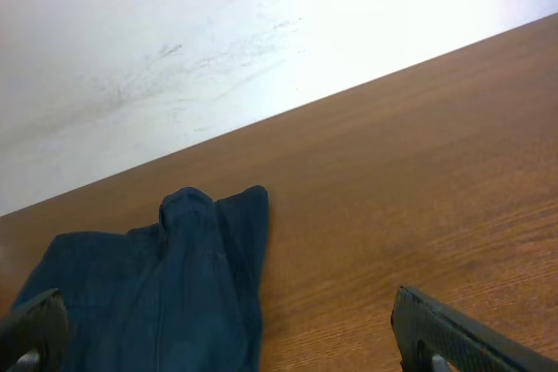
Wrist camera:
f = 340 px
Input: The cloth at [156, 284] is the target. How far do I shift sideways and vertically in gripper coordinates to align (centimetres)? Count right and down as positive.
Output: -6.0, 11.6
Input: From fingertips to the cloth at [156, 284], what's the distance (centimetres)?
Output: 18.9
